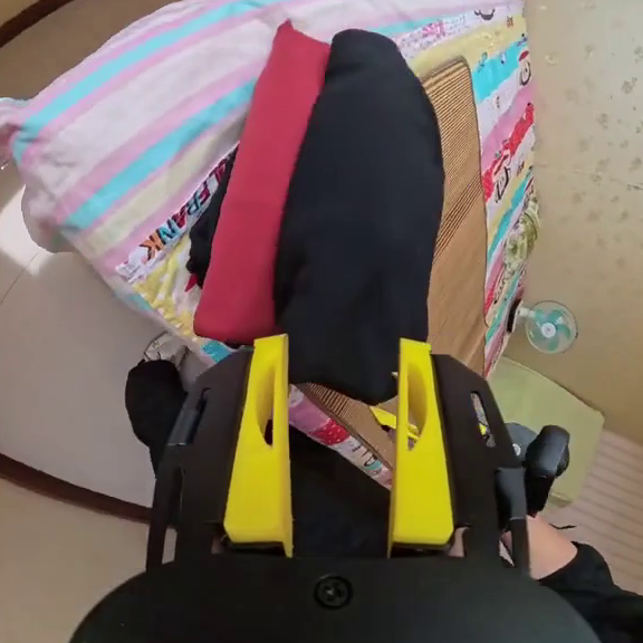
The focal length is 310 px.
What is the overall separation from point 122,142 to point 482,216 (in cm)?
95.3

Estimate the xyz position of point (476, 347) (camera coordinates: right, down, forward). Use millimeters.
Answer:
(691, 110, 1300)

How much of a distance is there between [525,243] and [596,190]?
47.9cm

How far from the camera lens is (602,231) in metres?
1.199

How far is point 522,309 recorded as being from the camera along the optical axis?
71.64 inches

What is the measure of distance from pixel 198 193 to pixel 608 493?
141.37 inches

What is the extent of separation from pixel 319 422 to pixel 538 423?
2591 mm

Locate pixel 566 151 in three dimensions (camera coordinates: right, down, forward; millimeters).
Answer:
(1108, -824, 1064)

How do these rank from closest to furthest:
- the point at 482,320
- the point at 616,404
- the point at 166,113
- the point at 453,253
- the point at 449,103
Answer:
1. the point at 166,113
2. the point at 449,103
3. the point at 453,253
4. the point at 482,320
5. the point at 616,404

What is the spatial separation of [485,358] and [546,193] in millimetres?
952

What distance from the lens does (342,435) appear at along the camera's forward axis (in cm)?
62.5

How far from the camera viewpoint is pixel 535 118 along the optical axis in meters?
1.060

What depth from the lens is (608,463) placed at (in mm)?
1994

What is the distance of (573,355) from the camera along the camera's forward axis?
196.5cm

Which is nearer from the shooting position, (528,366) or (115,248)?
(115,248)

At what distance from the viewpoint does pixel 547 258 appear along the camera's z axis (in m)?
1.582

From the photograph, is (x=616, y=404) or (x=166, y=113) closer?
(x=166, y=113)

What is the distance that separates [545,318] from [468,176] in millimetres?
1435

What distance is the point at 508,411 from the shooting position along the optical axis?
7.630ft

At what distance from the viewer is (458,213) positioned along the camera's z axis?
71.9 centimetres

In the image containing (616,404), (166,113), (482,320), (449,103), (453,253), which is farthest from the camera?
(616,404)

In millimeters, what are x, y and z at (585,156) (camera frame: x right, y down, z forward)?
(1182, -794, 1013)

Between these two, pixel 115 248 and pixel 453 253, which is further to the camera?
pixel 453 253
